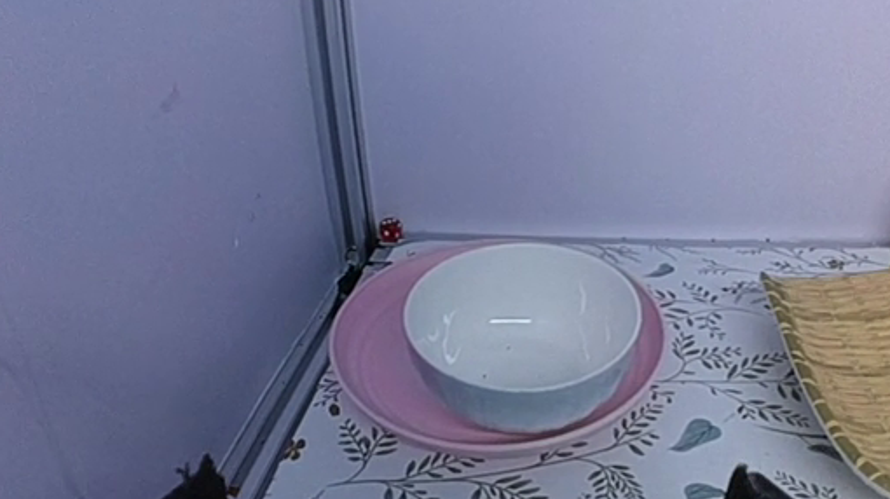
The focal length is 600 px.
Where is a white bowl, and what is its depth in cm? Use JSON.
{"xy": [520, 330], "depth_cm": 32.4}
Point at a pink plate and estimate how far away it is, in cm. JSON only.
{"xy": [369, 351], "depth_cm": 33.5}
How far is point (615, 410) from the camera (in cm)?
27.7
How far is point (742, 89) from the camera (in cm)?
44.0
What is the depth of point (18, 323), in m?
0.191
